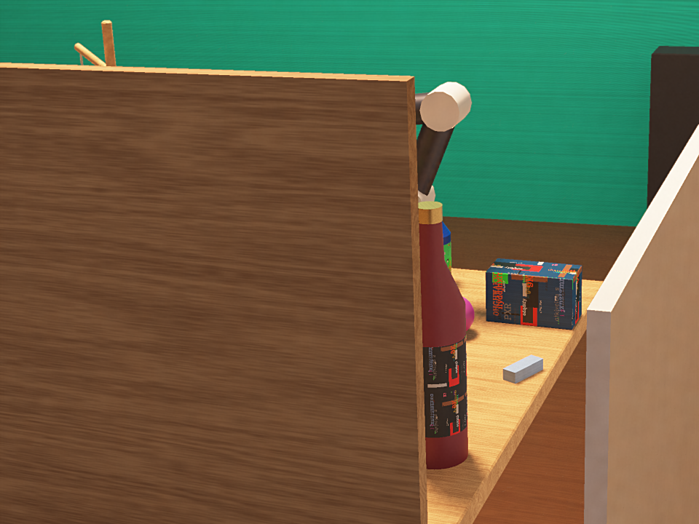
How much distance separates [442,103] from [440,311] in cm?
48.5

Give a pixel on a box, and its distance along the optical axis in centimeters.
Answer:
(534,293), 188.0 centimeters

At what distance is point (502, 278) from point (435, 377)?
17.67 inches

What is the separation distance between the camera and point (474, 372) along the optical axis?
5.757 feet

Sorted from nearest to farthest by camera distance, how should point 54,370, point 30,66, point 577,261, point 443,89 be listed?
point 30,66, point 54,370, point 443,89, point 577,261

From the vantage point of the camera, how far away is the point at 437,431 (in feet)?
4.899

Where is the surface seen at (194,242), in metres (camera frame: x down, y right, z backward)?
(-0.018, -0.143, -1.231)

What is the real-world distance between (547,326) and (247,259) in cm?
77.5

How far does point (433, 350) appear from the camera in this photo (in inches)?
57.51

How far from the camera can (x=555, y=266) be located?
1904mm

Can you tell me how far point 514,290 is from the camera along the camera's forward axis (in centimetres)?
189.0

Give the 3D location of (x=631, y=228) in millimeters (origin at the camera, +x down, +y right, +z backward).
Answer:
(-119, 996, -4710)

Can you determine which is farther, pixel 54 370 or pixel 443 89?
pixel 443 89

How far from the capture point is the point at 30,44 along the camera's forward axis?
5.253 m

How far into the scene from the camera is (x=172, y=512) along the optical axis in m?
1.346

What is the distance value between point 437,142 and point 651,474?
650 millimetres

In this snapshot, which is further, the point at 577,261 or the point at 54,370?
the point at 577,261

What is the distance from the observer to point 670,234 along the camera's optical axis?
1.391 meters
